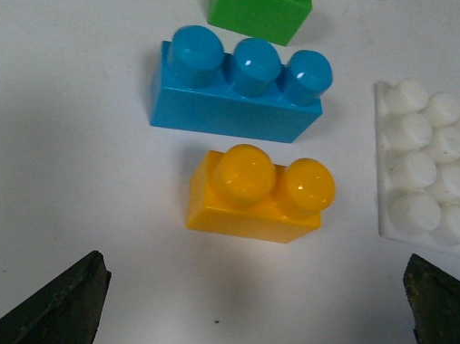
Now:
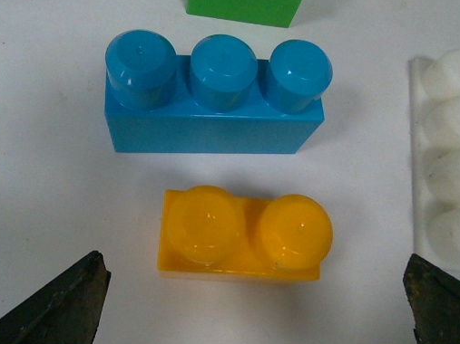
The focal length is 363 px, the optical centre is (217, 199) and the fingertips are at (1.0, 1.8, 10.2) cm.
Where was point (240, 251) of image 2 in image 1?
[265, 200]
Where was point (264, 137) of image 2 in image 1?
[274, 124]
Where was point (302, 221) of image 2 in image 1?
[316, 175]
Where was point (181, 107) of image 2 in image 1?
[218, 90]
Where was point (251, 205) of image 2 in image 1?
[275, 165]
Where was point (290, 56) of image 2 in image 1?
[305, 61]
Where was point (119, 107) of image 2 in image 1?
[172, 82]
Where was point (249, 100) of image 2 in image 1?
[269, 91]
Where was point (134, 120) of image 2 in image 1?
[181, 96]
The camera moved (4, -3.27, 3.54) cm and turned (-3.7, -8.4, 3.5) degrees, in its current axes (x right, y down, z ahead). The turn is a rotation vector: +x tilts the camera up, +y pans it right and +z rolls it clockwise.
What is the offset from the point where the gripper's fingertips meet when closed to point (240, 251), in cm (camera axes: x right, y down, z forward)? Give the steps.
In image 1: (265, 200)
Lens distortion: small
Corrected for the turn = (265, 200) rotated by (3.7, 8.4, -3.5) degrees = (320, 171)
Shift in x = 320 - 240 = 80 px
Pixels from centre = 320 - 217 = 103 px
Depth = (focal length * move right - pixels from centre * move ahead) / shift = (363 * 4 - 103 * 3.54) / 80 = (1452 - 364.62) / 80 = 1087.38 / 80 = 13.6 cm
Right of the camera = (x - centre x) * depth / focal length = (240 - 217) * 13.6 / 363 = 0.9 cm
Down from the camera = (y - centre y) * depth / focal length = (251 - 199) * 13.6 / 363 = 1.9 cm
From the fingertips = (right, down, depth) - fingertips = (0.9, 1.9, 13.6) - (1.0, 1.8, 10.2) = (-0.1, 0.1, 3.4) cm
Between the fingers? no
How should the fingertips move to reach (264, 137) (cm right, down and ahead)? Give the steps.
In image 1: (274, 124)
Lens distortion: small
Corrected for the turn = (274, 124) rotated by (3.7, 8.4, -3.5) degrees = (326, 91)
Shift in x = 326 - 264 = 62 px
Pixels from centre = 326 - 217 = 109 px
Depth = (focal length * move right - pixels from centre * move ahead) / shift = (363 * 4 - 109 * 3.54) / 62 = (1452 - 385.86) / 62 = 1066.14 / 62 = 17.2 cm
Right of the camera = (x - centre x) * depth / focal length = (264 - 217) * 17.2 / 363 = 2.2 cm
Down from the camera = (y - centre y) * depth / focal length = (137 - 199) * 17.2 / 363 = -2.9 cm
From the fingertips = (right, down, depth) - fingertips = (2.2, -2.9, 17.2) - (1.0, 1.8, 10.2) = (1.2, -4.7, 7.0) cm
Between the fingers? no
